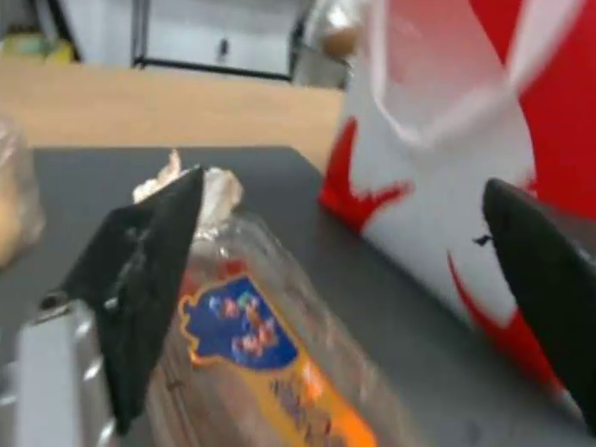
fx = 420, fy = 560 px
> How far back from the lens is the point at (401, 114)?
311 mm
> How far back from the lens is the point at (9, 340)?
225 mm
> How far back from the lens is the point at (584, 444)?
266 mm
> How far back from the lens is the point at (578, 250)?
92 mm
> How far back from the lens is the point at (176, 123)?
512 mm
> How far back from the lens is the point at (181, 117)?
532 mm
